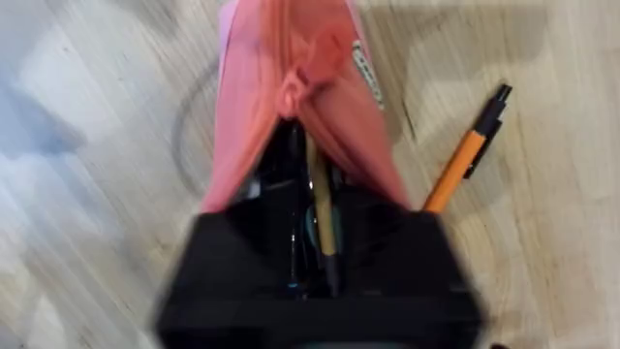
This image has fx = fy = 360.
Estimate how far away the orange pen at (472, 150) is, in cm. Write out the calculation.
Actual size: about 1.6 cm
Opposite edges: (460, 144), (481, 156)
Size in pixels = sqrt((481 - 460)^2 + (156 - 144)^2) = 24 px
Depth = focal length * actual size / size in pixels = 360 * 1.6 / 24 = 24.0 cm
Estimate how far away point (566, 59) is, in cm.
21.4
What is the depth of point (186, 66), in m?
0.229
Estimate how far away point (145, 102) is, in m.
0.239
